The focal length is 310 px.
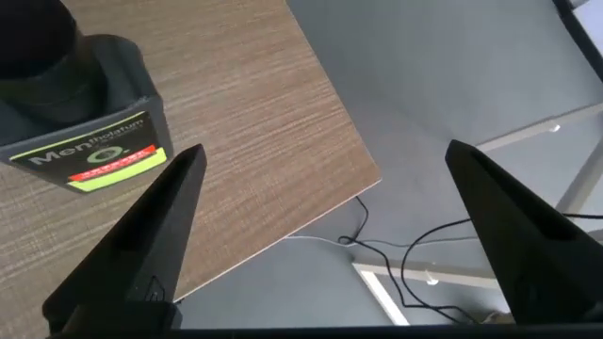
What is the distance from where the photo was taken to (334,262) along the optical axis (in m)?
1.029

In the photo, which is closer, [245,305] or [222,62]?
[222,62]

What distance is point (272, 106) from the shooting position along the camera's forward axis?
241 millimetres

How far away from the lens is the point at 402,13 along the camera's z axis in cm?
143.8

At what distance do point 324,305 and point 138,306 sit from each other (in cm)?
101.2

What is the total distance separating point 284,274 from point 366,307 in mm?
307

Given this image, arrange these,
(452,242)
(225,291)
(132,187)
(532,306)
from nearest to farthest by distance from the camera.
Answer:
1. (532,306)
2. (132,187)
3. (225,291)
4. (452,242)

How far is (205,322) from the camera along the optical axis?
0.850 metres

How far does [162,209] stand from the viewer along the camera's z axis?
0.282ft

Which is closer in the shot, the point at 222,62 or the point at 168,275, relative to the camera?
the point at 168,275

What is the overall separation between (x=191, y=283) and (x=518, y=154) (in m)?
1.697

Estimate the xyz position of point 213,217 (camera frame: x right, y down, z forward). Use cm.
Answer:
(-5.9, 3.3, 20.7)

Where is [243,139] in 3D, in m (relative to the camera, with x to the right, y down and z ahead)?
(-0.043, -0.021, 0.227)

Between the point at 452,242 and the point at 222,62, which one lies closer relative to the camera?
the point at 222,62

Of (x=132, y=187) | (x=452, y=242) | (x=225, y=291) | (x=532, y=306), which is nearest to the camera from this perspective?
(x=532, y=306)

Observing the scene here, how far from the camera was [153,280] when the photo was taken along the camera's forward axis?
2.95 inches

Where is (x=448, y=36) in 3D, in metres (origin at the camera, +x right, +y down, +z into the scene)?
(0.729, -0.653, 1.500)

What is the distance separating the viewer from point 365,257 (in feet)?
3.505

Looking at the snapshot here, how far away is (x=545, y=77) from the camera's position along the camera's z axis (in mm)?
1679

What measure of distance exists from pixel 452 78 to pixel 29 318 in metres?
1.619

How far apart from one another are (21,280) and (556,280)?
235 mm

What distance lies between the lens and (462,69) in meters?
1.472

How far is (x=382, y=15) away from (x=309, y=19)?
14.64 inches
